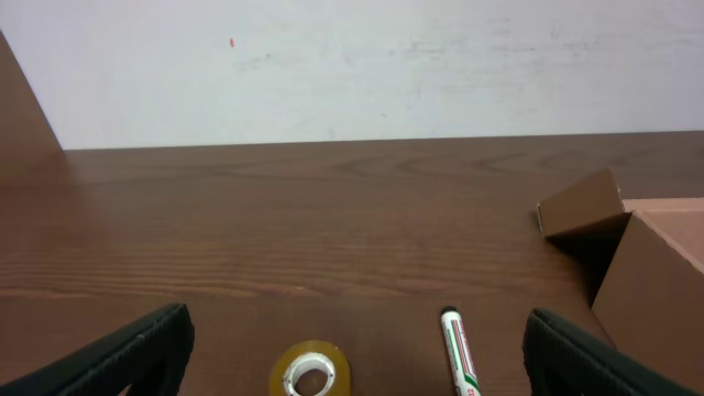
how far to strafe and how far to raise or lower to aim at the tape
Left by 1.2 in, down by 5.5 in

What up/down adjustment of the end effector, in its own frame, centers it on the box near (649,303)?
Down by 3.5 in

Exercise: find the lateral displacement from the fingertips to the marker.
Right by 2.9 in

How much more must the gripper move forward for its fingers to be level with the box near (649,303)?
4.2 in

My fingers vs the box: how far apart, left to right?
Right by 7.5 in

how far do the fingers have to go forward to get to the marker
5.3 in

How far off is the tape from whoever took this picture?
9.9 in

